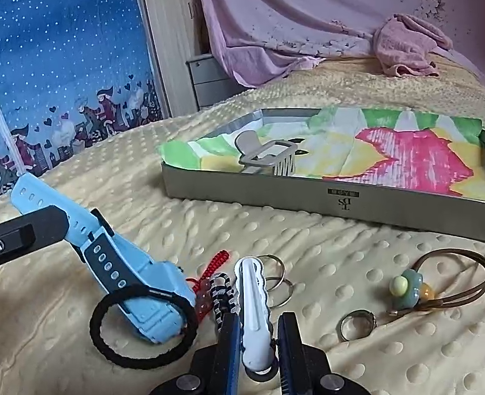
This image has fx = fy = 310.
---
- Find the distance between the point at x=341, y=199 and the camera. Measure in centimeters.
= 22.1
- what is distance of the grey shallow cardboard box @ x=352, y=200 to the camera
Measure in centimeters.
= 21.7
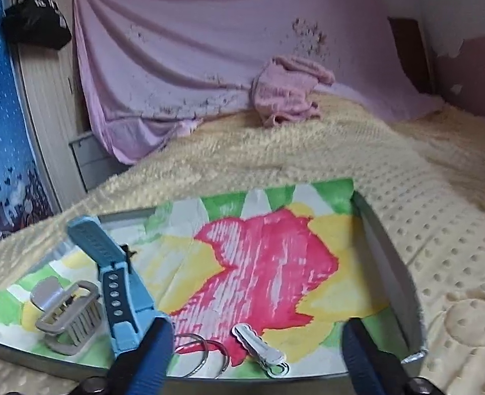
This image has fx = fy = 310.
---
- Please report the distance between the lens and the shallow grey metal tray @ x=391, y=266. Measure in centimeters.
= 20.5
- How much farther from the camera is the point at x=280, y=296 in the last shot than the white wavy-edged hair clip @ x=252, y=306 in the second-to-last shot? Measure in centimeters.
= 11.1
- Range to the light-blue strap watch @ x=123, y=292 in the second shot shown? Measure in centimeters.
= 17.3
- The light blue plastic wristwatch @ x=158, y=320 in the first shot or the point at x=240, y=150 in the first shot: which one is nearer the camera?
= light blue plastic wristwatch @ x=158, y=320 in the first shot
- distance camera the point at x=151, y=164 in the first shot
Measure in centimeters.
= 40.0
